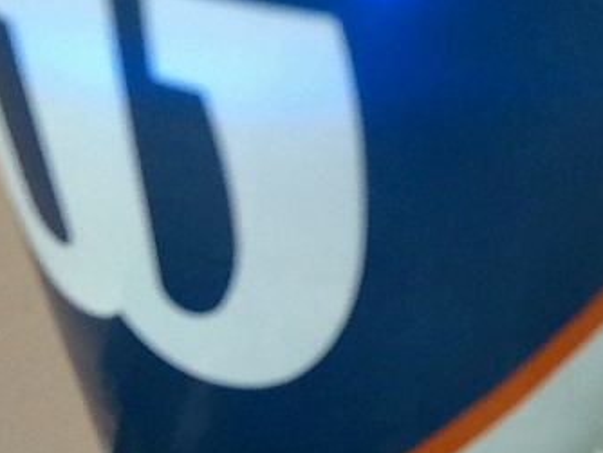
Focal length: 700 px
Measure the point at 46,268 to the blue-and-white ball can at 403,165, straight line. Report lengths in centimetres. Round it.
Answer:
That's roughly 5 centimetres.
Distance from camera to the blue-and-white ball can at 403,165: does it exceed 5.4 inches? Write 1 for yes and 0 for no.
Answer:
0
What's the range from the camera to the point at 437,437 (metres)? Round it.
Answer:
It's about 0.07 metres away.
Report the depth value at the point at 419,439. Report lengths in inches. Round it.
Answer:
Maybe 3 inches.
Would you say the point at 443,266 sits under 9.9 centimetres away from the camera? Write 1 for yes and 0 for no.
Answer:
1
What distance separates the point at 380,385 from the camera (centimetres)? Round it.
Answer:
7 centimetres or so.
